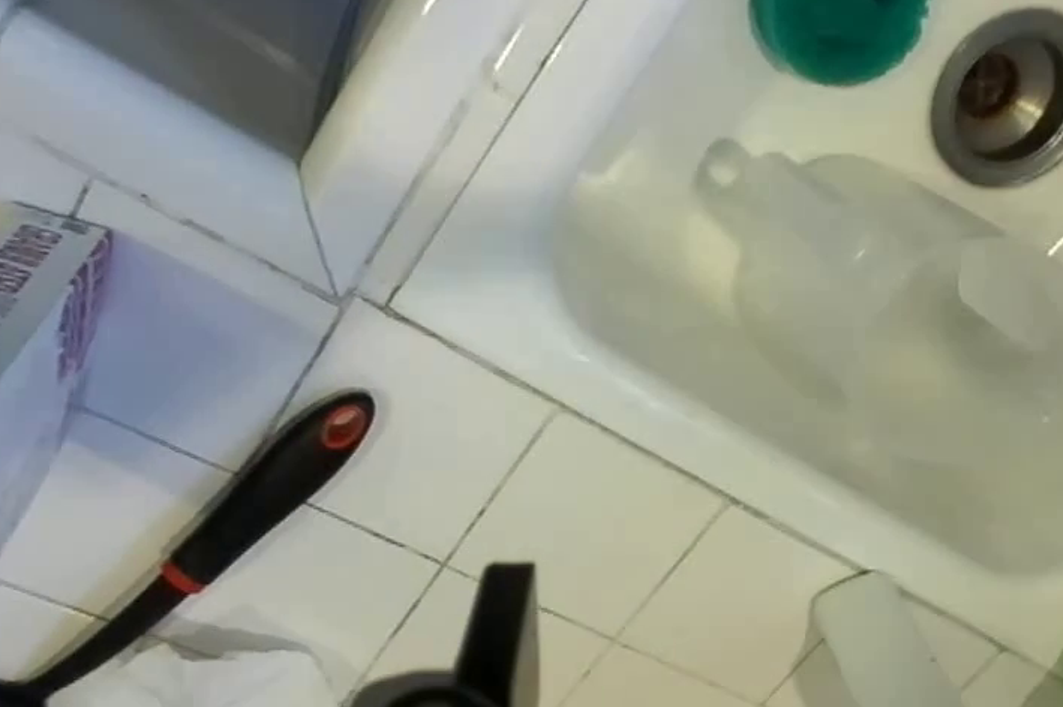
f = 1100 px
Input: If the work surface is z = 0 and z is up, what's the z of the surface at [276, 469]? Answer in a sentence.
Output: The surface at [276, 469] is 0.022 m above the work surface.
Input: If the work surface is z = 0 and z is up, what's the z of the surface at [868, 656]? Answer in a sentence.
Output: Measured up from the work surface, the surface at [868, 656] is at 0.057 m.
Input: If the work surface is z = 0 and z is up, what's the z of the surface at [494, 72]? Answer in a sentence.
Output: Measured up from the work surface, the surface at [494, 72] is at 0.000 m.
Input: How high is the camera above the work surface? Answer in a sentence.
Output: The lens's height over the work surface is 0.477 m.
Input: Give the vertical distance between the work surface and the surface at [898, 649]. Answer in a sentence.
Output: Measured up from the work surface, the surface at [898, 649] is at 0.061 m.
